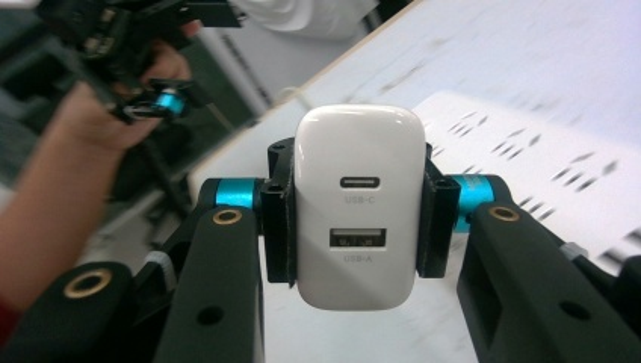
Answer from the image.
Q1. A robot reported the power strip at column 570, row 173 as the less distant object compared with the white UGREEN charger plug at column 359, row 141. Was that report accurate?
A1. no

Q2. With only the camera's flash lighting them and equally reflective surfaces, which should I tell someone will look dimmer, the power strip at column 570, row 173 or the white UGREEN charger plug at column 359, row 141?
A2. the power strip

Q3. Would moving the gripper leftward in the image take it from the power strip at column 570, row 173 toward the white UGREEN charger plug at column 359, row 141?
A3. yes

